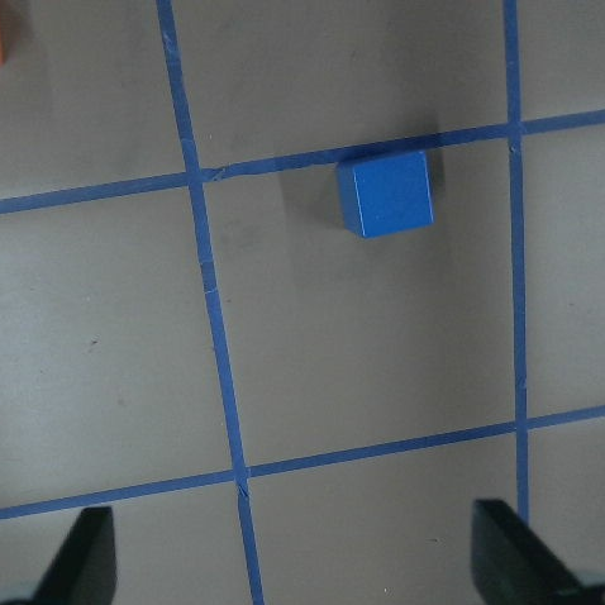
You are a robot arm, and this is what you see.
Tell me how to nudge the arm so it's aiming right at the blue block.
right 7.8 cm and up 11.0 cm
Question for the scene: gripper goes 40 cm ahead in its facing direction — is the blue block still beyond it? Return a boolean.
false
